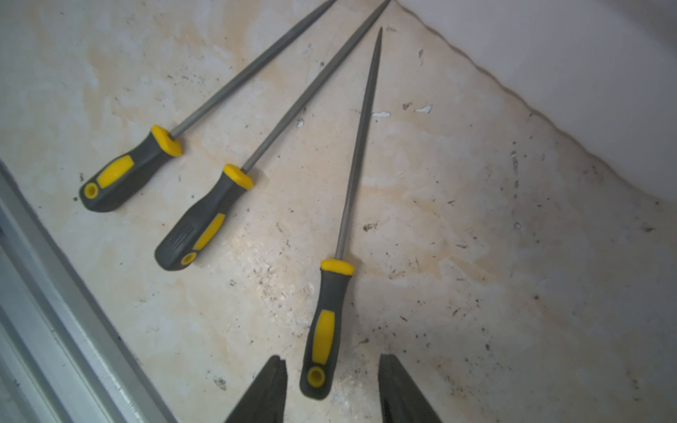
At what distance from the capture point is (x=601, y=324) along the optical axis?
0.107 m

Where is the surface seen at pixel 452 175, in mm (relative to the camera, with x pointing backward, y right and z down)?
(-116, 58, -20)

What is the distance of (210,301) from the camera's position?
0.133 metres

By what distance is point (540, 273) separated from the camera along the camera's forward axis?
111mm

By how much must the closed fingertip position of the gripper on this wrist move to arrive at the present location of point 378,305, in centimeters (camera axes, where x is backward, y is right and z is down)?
(-2.4, 2.2, -1.1)

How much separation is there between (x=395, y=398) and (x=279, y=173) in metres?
0.105

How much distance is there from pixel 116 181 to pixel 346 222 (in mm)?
125

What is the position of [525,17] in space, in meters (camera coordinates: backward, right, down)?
(-0.084, 0.068, -0.067)

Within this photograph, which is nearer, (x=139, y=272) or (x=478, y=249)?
(x=478, y=249)

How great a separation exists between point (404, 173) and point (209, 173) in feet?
0.351

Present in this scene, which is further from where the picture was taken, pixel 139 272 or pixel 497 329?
pixel 139 272

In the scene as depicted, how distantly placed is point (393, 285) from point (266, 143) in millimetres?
96

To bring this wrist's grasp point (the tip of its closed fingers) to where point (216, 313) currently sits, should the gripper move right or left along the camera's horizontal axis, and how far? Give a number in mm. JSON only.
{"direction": "left", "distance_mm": 66}

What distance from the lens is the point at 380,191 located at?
0.396 ft

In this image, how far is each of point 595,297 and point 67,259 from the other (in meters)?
0.287

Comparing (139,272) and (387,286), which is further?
(139,272)

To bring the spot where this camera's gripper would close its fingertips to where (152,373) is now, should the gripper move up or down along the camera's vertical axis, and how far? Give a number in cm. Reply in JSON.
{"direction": "down", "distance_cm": 3.2}

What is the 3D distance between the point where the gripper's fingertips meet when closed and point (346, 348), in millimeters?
28

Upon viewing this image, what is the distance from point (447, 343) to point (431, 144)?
9.1 centimetres

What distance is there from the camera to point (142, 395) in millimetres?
138

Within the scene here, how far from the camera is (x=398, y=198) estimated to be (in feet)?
0.392

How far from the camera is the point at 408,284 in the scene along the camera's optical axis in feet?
0.386

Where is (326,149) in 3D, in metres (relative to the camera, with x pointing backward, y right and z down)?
(-0.125, -0.004, -0.035)

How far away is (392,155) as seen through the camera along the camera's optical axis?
120 mm

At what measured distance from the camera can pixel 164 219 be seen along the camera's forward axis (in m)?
0.138
